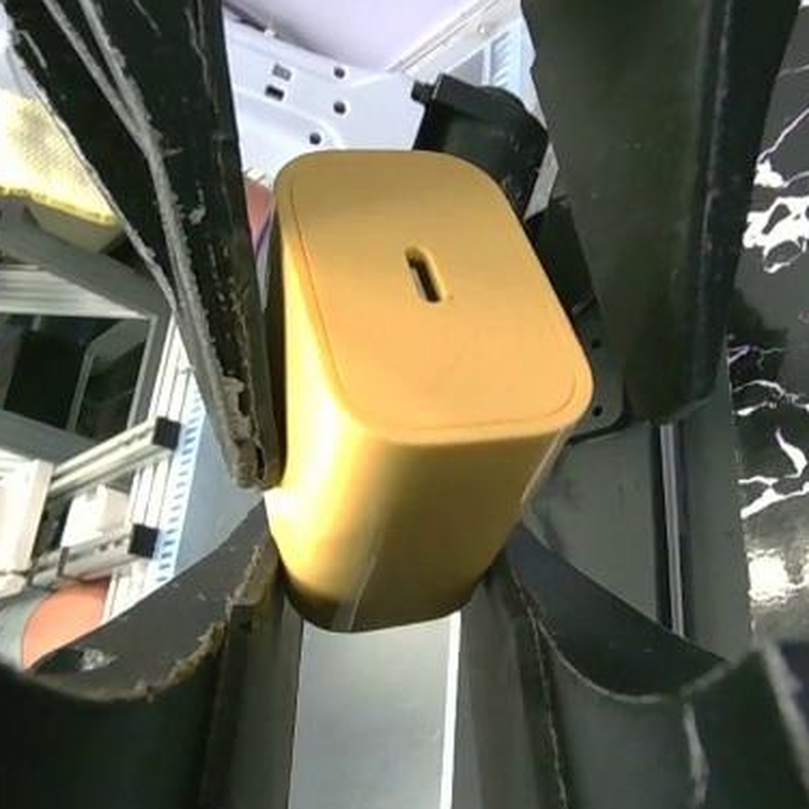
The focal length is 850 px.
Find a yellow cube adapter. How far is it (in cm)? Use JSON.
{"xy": [435, 360], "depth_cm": 7.9}
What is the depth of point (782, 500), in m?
0.360
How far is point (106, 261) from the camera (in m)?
2.344
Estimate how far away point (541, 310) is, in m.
0.085
